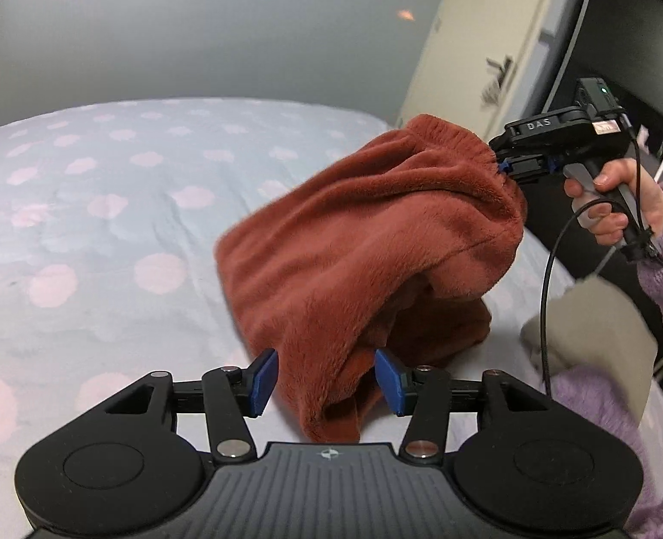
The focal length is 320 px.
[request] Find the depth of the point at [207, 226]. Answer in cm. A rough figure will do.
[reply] 41 centimeters
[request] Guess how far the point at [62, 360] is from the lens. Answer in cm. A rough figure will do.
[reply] 21 centimeters
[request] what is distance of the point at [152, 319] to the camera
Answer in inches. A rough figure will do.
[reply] 11 inches
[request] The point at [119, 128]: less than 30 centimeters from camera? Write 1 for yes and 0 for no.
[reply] 0
